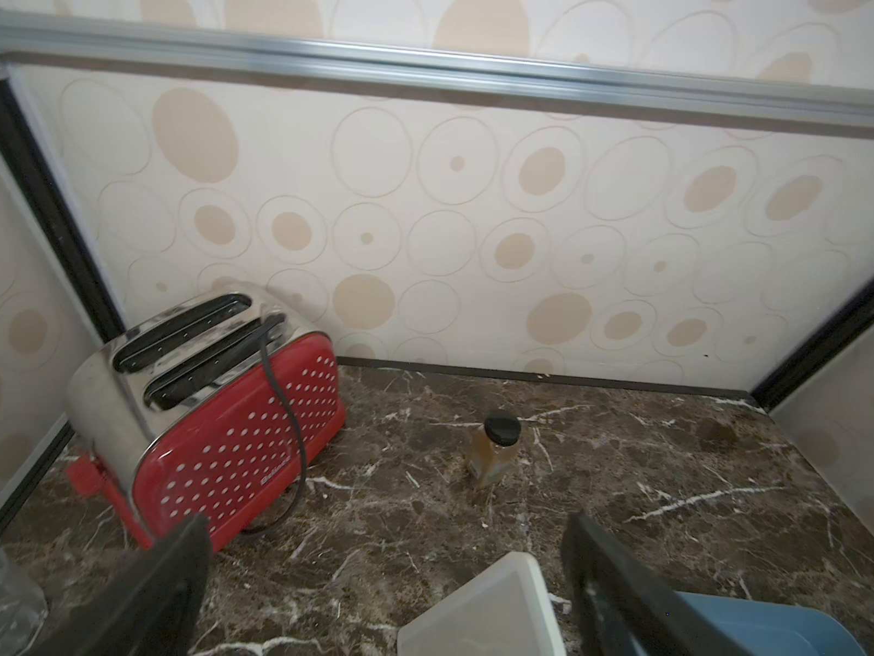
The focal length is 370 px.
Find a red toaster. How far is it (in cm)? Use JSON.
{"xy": [178, 415], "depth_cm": 32.1}
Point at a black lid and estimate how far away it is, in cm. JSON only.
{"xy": [502, 427], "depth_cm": 44.6}
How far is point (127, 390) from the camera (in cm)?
33.8
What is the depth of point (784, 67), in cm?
40.0
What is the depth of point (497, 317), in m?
0.633
